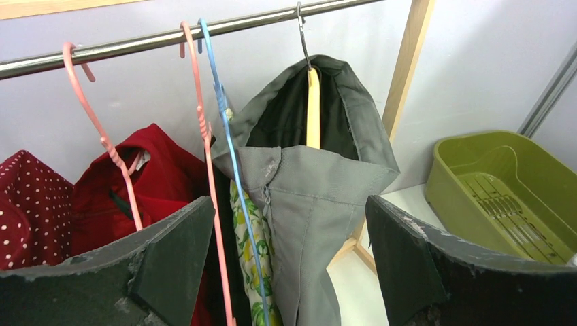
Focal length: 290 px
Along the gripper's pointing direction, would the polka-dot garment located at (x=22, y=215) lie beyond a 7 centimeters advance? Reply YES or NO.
NO

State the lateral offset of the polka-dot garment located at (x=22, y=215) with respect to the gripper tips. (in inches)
9.2 inches to the left

